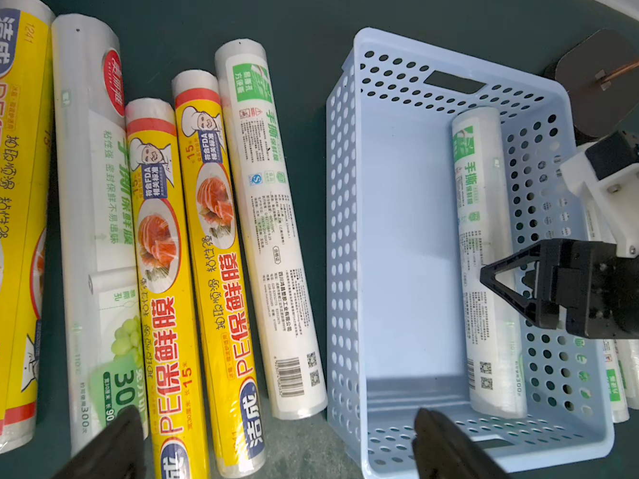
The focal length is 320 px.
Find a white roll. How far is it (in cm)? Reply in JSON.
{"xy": [485, 228], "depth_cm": 31.9}
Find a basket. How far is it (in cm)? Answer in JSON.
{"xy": [405, 87], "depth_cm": 32.8}
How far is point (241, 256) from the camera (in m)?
0.291
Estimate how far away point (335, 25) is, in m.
0.357
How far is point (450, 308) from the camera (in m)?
0.346
